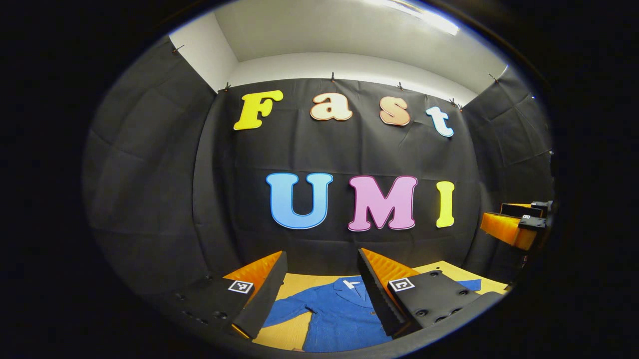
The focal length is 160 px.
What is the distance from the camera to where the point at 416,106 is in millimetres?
759

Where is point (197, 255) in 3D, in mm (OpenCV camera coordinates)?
(-669, 449, 609)

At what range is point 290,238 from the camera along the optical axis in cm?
78.9

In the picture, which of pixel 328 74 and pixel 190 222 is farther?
pixel 328 74

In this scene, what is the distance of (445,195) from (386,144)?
514mm

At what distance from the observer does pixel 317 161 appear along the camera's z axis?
789 mm

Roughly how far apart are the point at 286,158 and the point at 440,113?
3.520ft

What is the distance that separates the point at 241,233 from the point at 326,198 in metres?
0.54

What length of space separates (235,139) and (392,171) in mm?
897

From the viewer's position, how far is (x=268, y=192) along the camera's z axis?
79.8 cm

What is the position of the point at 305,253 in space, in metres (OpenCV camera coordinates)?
(-0.068, 0.427, 0.785)

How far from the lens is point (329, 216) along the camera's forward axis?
2.554 feet

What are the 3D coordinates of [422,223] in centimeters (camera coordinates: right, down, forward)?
(59.2, 25.7, 74.5)

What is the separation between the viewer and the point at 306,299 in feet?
1.61

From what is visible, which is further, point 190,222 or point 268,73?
point 268,73

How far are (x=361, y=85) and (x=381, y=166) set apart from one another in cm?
59.9

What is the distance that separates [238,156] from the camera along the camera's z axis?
80.9 centimetres

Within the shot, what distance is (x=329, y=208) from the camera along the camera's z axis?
77.8 centimetres

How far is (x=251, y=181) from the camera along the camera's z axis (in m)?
0.80

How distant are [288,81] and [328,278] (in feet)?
4.44
